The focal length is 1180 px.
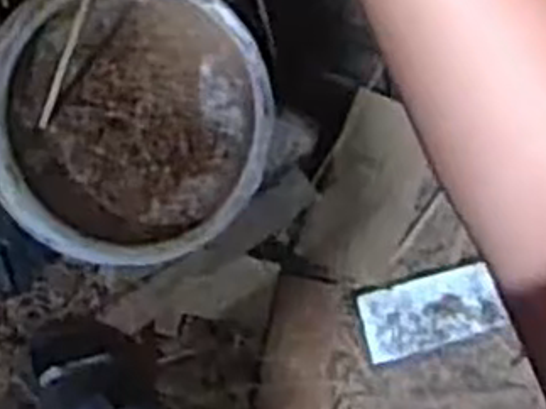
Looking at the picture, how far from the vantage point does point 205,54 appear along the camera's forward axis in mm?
1226

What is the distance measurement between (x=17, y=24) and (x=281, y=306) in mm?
582

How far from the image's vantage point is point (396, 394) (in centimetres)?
157.3

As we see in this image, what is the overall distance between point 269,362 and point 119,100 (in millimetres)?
500

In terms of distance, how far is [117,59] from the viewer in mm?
1193

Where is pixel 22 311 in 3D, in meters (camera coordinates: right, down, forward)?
(-0.315, 0.136, 1.481)

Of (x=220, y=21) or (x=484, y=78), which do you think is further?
(x=220, y=21)

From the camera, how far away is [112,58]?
1191 millimetres

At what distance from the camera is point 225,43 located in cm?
122.8

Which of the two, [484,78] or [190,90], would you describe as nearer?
[484,78]

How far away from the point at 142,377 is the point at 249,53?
487mm

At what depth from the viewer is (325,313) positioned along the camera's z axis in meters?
1.572

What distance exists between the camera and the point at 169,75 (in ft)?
3.986

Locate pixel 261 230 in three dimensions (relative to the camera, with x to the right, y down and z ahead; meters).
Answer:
(-0.016, 0.034, 1.548)

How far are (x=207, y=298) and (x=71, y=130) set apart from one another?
422 mm

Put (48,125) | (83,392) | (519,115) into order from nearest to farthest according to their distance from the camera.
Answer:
(519,115) → (48,125) → (83,392)

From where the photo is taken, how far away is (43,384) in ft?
4.842

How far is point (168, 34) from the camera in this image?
121.1cm

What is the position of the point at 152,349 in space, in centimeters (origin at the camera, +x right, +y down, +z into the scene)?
(-15.4, 18.5, 151.8)

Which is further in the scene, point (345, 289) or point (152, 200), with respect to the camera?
point (345, 289)

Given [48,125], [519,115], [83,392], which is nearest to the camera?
[519,115]

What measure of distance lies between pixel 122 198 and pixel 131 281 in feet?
1.063

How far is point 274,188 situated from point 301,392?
268 mm
